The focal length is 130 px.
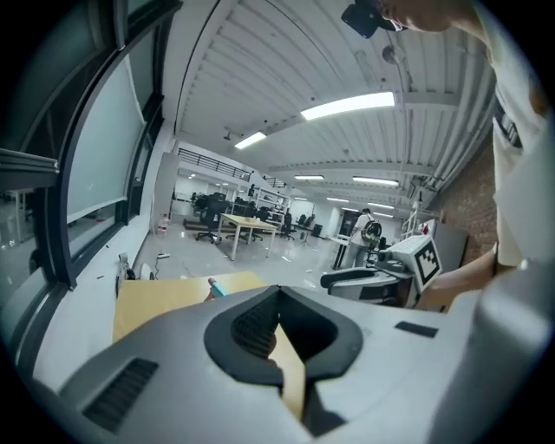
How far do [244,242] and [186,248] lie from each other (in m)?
1.556

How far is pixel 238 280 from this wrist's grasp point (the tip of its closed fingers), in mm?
595

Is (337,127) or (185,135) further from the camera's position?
(185,135)

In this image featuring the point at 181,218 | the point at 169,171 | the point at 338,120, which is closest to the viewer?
the point at 338,120

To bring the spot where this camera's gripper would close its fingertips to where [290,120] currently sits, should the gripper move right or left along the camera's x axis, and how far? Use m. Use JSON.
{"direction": "right", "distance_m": 0.247}

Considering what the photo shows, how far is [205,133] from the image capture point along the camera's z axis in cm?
284.6

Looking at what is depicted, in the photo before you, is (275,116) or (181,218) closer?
(275,116)

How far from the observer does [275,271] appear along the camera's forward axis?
235.9cm

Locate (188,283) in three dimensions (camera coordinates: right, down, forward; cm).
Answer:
(-37.0, 25.7, 46.3)

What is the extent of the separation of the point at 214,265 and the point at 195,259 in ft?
1.156

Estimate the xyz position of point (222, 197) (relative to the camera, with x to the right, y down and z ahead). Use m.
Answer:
(-1.212, -0.566, 2.800)

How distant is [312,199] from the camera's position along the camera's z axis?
190.34 inches

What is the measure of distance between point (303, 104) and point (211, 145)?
3.014 meters

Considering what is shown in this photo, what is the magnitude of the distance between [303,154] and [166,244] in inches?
150.47

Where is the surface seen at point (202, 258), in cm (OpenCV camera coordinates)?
(-128.1, 63.6, 205.8)

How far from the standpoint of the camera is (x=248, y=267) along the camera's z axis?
7.419ft

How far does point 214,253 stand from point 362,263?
3.023 metres

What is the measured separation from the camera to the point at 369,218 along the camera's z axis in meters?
2.294

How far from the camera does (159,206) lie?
2219 mm

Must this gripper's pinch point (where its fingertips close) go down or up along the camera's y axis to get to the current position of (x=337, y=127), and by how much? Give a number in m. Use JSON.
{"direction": "up", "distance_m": 1.755}

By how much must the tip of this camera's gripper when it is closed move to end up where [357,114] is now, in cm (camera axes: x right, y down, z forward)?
(121.4, -168.4, 133.0)

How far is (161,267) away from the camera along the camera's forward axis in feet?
4.658

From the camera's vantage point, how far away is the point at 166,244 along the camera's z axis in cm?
202.5

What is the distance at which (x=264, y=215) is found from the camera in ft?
12.696

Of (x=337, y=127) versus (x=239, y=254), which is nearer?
(x=337, y=127)

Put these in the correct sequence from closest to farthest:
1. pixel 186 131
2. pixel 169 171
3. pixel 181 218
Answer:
pixel 169 171 < pixel 186 131 < pixel 181 218

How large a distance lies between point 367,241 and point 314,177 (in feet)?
8.147
